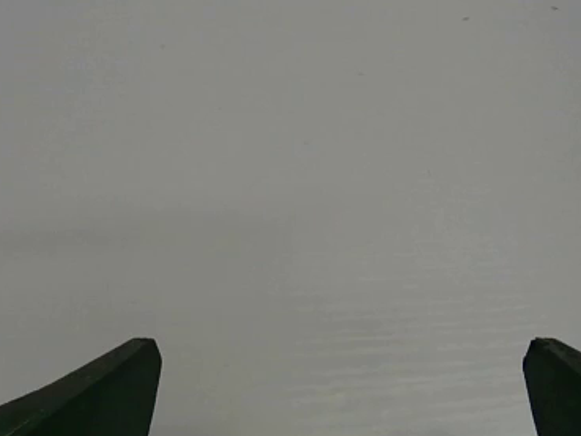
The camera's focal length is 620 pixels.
In this image, the depth of the spot at pixel column 85, row 147 is roughly 27.5 cm.
Looking at the spot at pixel column 441, row 358 and the spot at pixel column 84, row 90, the camera sits closer to the spot at pixel column 441, row 358.
From the viewpoint of this photo, the spot at pixel column 432, row 110 is 27.2 cm away.
Out of the spot at pixel column 221, row 189 and the spot at pixel column 194, row 361, the one further from the camera is the spot at pixel column 221, row 189.
The spot at pixel column 405, row 211 sits 24.7 cm from the camera.
